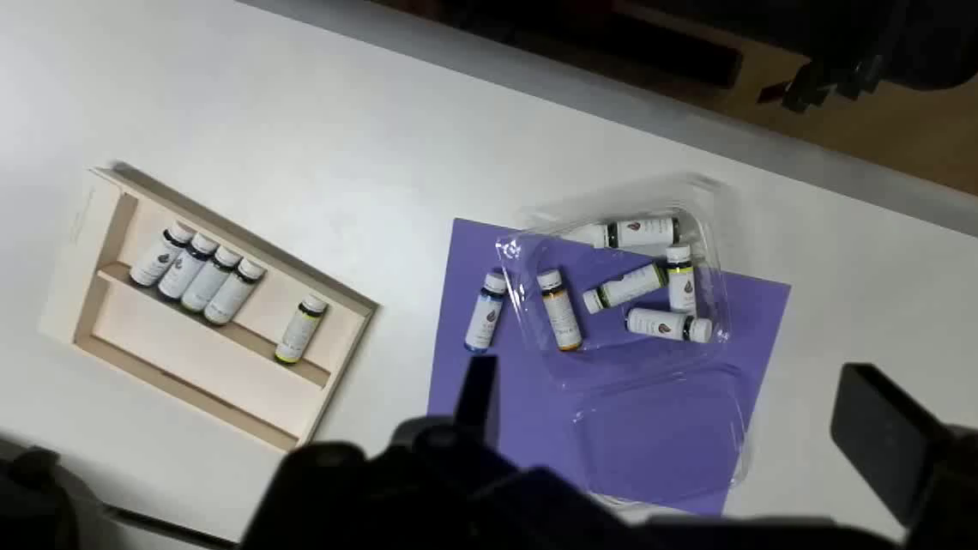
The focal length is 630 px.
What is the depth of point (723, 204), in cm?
58.3
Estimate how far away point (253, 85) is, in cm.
57.5
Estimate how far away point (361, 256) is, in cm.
61.7
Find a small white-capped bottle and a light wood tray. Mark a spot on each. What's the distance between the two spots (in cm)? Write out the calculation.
Small white-capped bottle: pixel (147, 271), depth ≈ 60.7 cm
Light wood tray: pixel (208, 363), depth ≈ 65.3 cm
Difference across the image ≈ 9.8 cm
Depth difference = 65.3 - 60.7 = 4.6 cm
Straight-line distance = √(difference across the image² + depth difference²) = √(9.8² + 4.6²) = 10.8 cm
